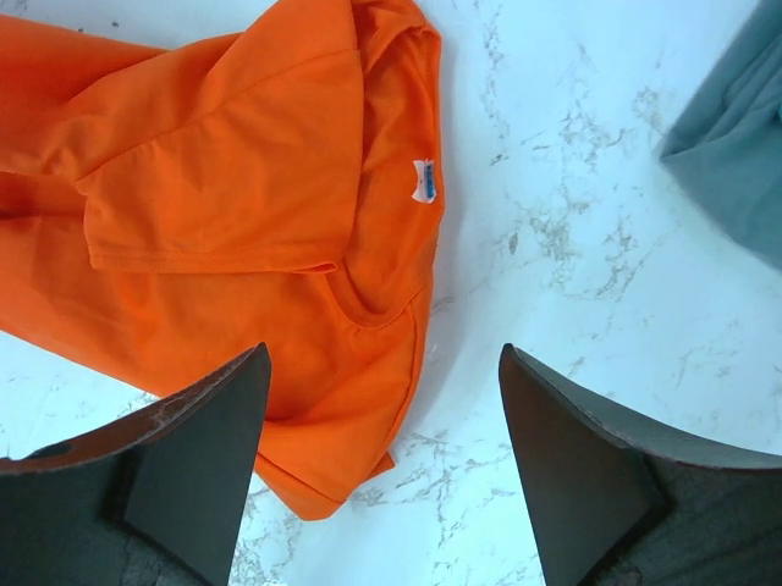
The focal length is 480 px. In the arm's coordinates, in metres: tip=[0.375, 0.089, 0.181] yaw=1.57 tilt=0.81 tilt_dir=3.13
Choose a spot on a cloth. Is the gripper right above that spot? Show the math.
Cloth: at (723, 145)
Going straight down, the gripper lands at: (383, 315)
Error right in the picture ≈ 0.193 m
Error up in the picture ≈ 0.097 m
Picture right, in the arm's axes = (cos(yaw), sin(yaw)) = (cos(1.57), sin(1.57)) = (0.001, 1.000)
Picture up, in the arm's axes = (-sin(yaw), cos(yaw)) = (-1.000, 0.001)
Move = error right × picture right + error up × picture up = 0.193 × (0.001, 1.000) + 0.097 × (-1.000, 0.001) = (-0.097, 0.193) m
Target = tip + move = (0.375, 0.089) + (-0.097, 0.193) = (0.278, 0.282) m
Length of the move = √((-0.097)² + 0.193²) = 0.216 m
Lined up (within 0.02 m)? 0.216 ≥ 0.02, so no
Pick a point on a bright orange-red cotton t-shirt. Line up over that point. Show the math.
Bright orange-red cotton t-shirt: at (218, 195)
Going straight down, the gripper lands at: (383, 315)
Error right in the picture ≈ -0.098 m
Error up in the picture ≈ 0.073 m
Picture right, in the arm's axes = (cos(yaw), sin(yaw)) = (cos(1.57), sin(1.57)) = (0.001, 1.000)
Picture up, in the arm's axes = (-sin(yaw), cos(yaw)) = (-1.000, 0.001)
Move = error right × picture right + error up × picture up = -0.098 × (0.001, 1.000) + 0.073 × (-1.000, 0.001) = (-0.073, -0.098) m
Target = tip + move = (0.375, 0.089) + (-0.073, -0.098) = (0.302, -0.009) m
Length of the move = √((-0.073)² + (-0.098)²) = 0.122 m
Already lined up (within 0.02 m)? 0.122 ≥ 0.02, so no
